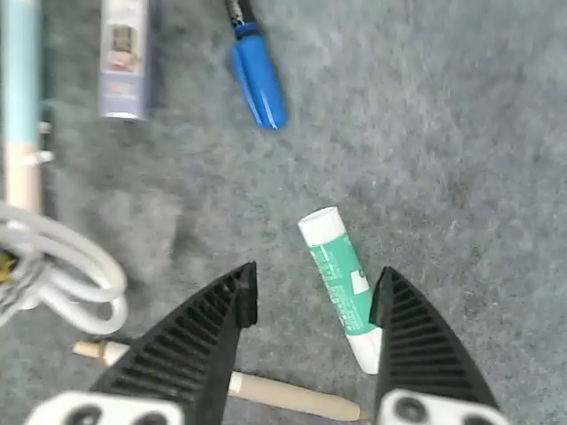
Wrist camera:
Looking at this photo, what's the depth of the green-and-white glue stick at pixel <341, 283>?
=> 18.3 centimetres
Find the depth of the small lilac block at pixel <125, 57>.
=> 16.6 centimetres
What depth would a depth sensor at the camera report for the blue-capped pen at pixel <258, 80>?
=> 17.4 centimetres
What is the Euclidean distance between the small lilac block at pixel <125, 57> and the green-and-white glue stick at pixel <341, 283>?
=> 13.4 centimetres
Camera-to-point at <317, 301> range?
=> 19.9 centimetres
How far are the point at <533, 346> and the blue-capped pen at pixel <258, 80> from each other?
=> 20.0 centimetres
